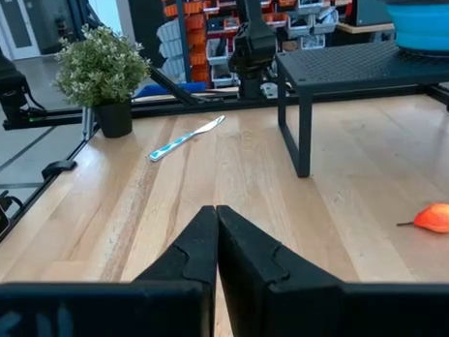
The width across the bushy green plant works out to 170 mm.
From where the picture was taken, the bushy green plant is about 579 mm away.
